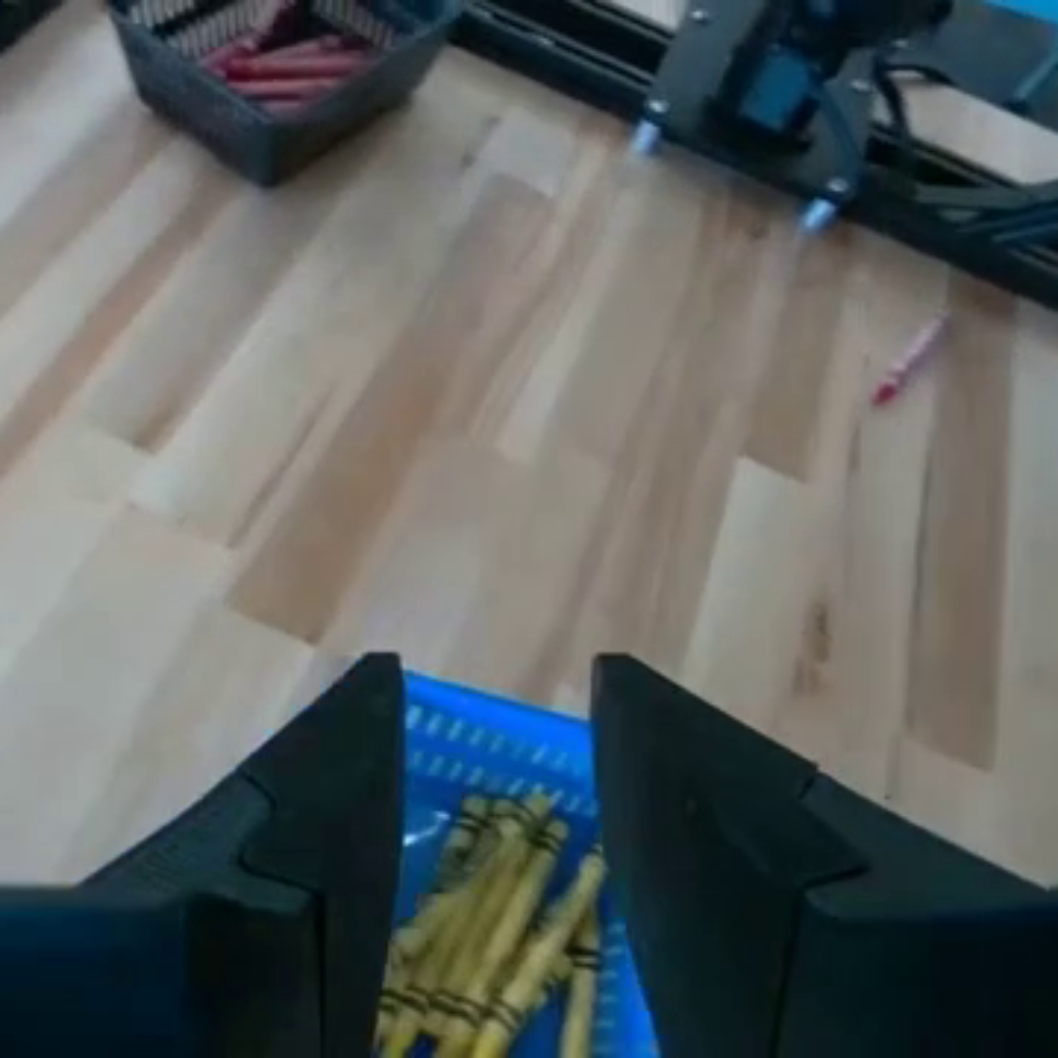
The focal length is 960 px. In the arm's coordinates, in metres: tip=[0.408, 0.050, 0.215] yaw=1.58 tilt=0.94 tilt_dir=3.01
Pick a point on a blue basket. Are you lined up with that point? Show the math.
Blue basket: pixel (504, 747)
Spot straight below the gripper: (318, 990)
Gap right in the picture ≈ 0.052 m
Gap up in the picture ≈ 0.067 m
Picture right, in the arm's axes = (cos(yaw), sin(yaw)) = (cos(1.58), sin(1.58)) = (-0.009, 1.000)
Picture up, in the arm's axes = (-sin(yaw), cos(yaw)) = (-1.000, -0.009)
Move = gap right × picture right + gap up × picture up = 0.052 × (-0.009, 1.000) + 0.067 × (-1.000, -0.009) = (-0.067, 0.051) m
Goal = tip + move = (0.408, 0.050) + (-0.067, 0.051) = (0.341, 0.101) m
Distance to move = √((-0.067)² + 0.051²) = 0.084 m
Lined up (within 0.02 m)? 0.084 ≥ 0.02, so no
